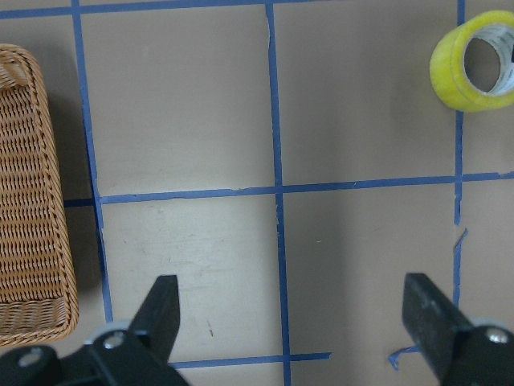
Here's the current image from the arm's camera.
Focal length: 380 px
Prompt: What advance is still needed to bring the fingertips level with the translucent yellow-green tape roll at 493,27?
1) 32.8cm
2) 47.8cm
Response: 1

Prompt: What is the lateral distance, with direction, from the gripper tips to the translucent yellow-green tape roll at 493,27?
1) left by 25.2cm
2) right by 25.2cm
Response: 2

